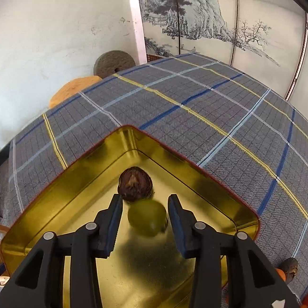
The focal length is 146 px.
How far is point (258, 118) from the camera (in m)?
0.215
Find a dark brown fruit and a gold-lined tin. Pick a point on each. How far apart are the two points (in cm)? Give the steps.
Dark brown fruit: at (134, 187), depth: about 14.5 cm
Gold-lined tin: at (236, 203), depth: about 10.4 cm
Offset in the image plane: about 8.9 cm
Depth offset = 14.5 - 10.4 = 4.1 cm
Straight-line distance = sqrt(offset in the image plane^2 + depth offset^2) = sqrt(8.9^2 + 4.1^2) = 9.8 cm
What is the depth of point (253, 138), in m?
0.190
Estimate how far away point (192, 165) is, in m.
0.123
